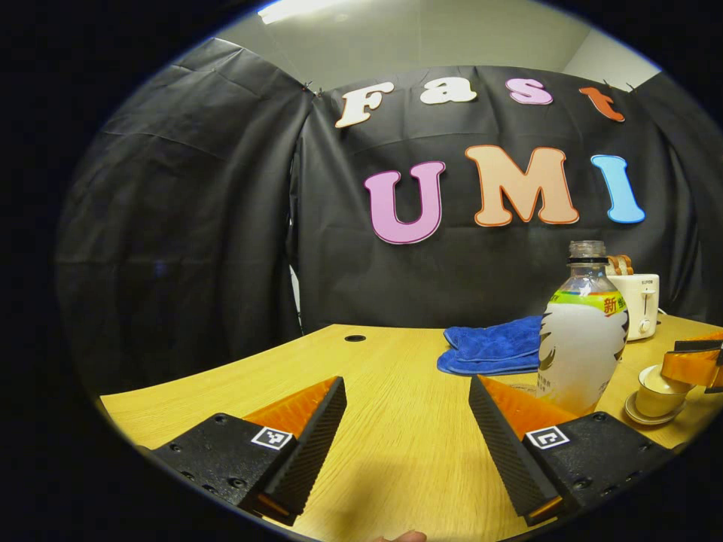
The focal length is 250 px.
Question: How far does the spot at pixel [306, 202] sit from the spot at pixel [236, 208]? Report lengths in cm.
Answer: 25.6cm.

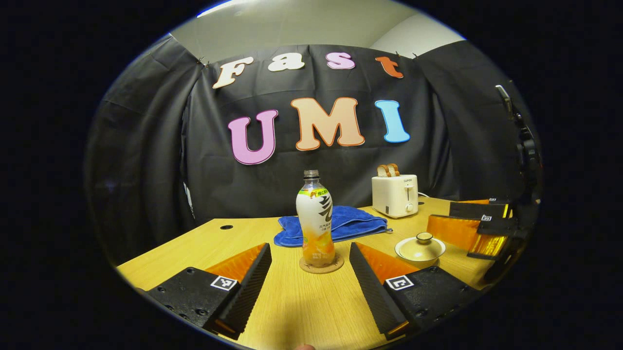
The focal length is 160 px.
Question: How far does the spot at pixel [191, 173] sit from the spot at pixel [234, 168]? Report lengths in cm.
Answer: 24.4cm.

